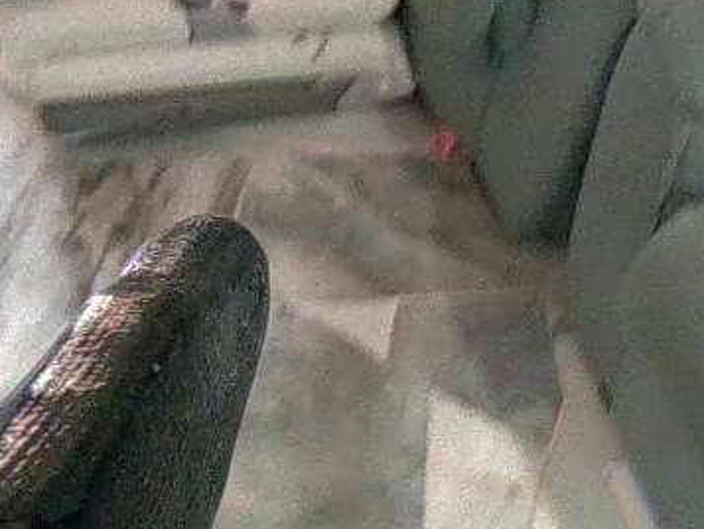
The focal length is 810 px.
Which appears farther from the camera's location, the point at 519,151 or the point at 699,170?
the point at 519,151

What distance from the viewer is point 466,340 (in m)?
1.08

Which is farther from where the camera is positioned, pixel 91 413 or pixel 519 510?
pixel 519 510

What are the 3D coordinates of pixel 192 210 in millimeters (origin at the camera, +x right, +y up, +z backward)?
(-232, 84, -1215)

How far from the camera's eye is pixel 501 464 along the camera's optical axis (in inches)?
38.42

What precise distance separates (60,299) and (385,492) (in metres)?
0.49

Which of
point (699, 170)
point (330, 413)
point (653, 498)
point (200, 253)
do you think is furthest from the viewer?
point (330, 413)

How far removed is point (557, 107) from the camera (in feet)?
3.00

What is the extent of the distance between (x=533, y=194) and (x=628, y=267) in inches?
9.29

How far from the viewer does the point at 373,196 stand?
1.25 m

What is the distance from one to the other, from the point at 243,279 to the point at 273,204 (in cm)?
114.8

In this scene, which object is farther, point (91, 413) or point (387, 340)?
point (387, 340)

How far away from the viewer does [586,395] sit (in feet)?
3.40

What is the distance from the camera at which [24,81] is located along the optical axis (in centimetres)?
116.1

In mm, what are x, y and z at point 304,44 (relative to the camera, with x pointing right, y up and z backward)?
(-73, 343, -1234)

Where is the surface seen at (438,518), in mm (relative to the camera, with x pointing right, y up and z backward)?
(101, -287, -935)

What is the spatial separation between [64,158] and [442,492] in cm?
76.1

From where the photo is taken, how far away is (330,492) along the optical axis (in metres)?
0.95

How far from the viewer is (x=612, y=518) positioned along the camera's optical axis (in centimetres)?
93.9

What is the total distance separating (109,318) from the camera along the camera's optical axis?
0.08 metres

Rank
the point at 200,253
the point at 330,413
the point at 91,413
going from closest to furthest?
1. the point at 91,413
2. the point at 200,253
3. the point at 330,413

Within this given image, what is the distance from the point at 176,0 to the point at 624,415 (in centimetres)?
82.7

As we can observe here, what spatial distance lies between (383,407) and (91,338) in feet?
3.15
